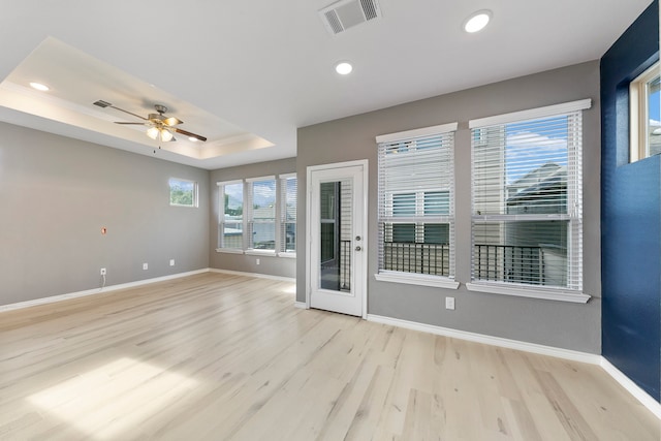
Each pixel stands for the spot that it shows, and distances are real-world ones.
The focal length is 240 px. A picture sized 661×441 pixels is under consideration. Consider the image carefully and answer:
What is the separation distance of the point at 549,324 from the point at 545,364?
0.36 m

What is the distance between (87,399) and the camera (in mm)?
1717

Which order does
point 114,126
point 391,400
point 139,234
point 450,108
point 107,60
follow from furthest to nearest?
point 139,234, point 114,126, point 450,108, point 107,60, point 391,400

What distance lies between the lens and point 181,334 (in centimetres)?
276

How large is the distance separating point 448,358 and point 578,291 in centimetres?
134

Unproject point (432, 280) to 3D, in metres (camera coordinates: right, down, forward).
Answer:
(1.18, 0.69, 2.77)

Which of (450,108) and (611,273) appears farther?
(450,108)

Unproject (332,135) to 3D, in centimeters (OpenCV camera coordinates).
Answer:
(2, -122, 347)

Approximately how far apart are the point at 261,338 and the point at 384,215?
2067mm

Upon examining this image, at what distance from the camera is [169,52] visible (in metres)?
2.10

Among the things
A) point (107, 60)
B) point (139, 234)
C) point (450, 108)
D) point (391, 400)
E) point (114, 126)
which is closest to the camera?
point (391, 400)

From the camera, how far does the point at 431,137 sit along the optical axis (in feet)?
9.34

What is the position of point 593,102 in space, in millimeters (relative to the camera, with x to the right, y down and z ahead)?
(2404, -1077, 2193)

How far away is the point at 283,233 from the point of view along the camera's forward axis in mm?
5523

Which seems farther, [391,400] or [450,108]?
[450,108]

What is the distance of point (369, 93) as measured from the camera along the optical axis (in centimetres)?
278

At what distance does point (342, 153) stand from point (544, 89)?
2.22 meters

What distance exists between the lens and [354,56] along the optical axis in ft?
7.12

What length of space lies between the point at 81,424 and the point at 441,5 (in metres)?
3.63

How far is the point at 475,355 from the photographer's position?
2.30 metres

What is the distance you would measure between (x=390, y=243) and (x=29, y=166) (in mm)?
5586

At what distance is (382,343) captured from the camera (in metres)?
2.56

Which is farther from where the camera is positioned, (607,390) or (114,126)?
(114,126)
